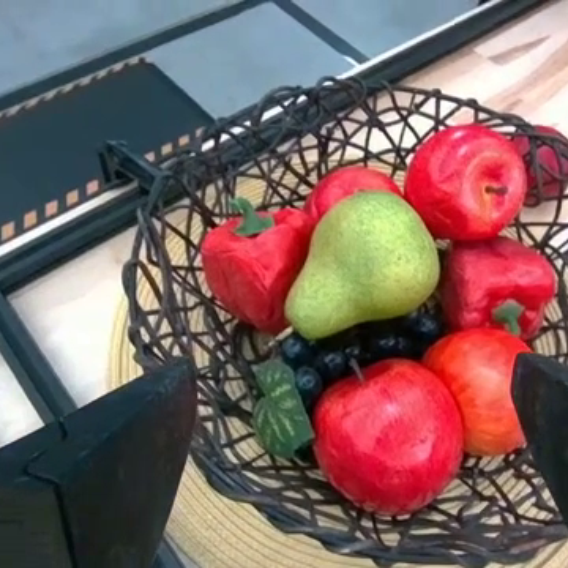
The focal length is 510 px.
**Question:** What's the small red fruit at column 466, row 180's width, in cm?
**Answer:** That'd be about 7.7 centimetres.

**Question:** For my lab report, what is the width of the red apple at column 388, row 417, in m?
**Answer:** It's about 0.078 metres across.

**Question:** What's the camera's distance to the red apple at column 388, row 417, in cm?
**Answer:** Approximately 25.8 centimetres.

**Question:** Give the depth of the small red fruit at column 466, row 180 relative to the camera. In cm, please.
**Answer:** It's 32.4 centimetres away.

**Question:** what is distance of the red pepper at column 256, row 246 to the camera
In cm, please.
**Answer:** Somewhere near 30.5 centimetres.

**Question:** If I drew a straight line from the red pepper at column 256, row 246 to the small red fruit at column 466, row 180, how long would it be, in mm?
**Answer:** My estimate is 140 millimetres.

